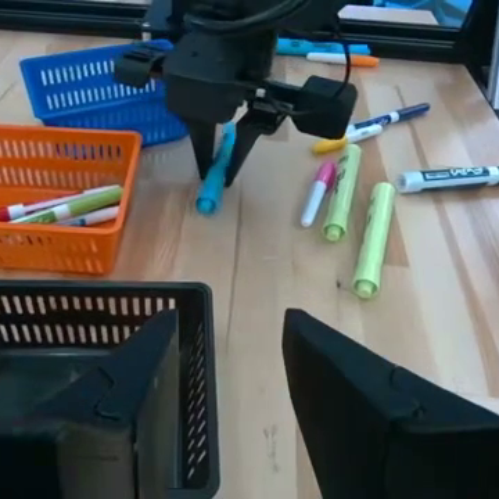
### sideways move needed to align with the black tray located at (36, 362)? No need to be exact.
Left 11 centimetres.

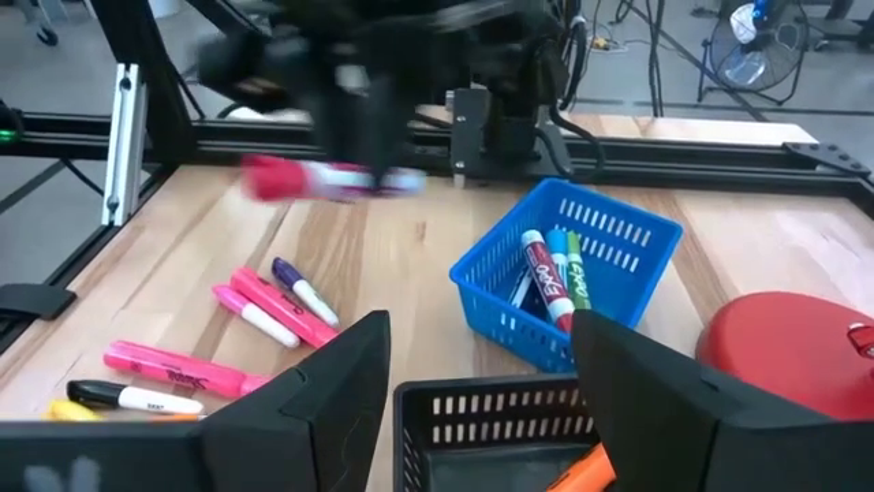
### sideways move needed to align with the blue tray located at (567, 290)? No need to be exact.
Right 8 centimetres.

